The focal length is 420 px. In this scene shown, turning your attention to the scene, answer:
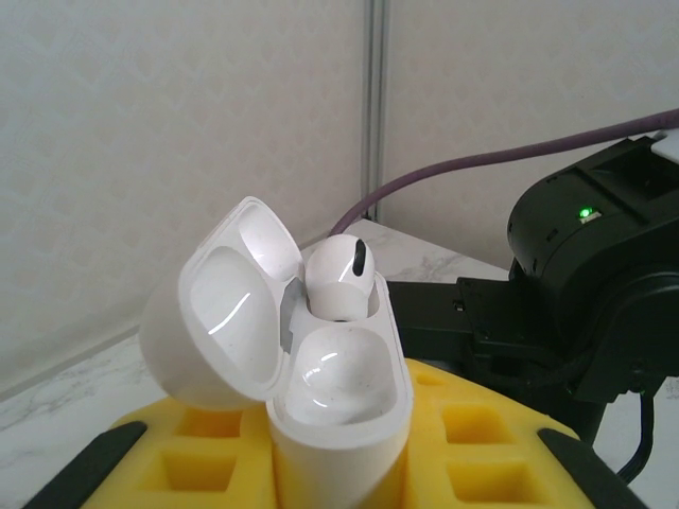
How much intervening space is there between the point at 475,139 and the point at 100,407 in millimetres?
695

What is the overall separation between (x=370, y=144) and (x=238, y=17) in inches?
15.25

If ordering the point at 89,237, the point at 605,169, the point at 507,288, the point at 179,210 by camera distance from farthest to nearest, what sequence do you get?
the point at 179,210 > the point at 89,237 > the point at 507,288 > the point at 605,169

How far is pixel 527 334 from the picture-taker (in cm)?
18.0

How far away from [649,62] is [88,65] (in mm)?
690

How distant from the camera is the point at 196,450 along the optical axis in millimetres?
63

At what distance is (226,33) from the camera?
0.556 m

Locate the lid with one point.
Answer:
(223, 308)

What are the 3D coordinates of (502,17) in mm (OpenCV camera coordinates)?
(256, -366, 637)

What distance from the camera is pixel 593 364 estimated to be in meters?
0.151

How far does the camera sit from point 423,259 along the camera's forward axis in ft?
2.445

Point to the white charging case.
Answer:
[329, 423]

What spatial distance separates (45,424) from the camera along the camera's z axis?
0.443 metres

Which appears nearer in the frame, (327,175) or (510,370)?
(510,370)

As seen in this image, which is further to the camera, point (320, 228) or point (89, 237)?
point (320, 228)

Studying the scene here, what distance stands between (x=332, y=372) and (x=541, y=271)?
12.5 cm

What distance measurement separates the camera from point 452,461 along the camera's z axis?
59mm

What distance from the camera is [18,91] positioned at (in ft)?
1.351

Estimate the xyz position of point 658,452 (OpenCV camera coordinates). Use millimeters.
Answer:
(321, 198, 412)
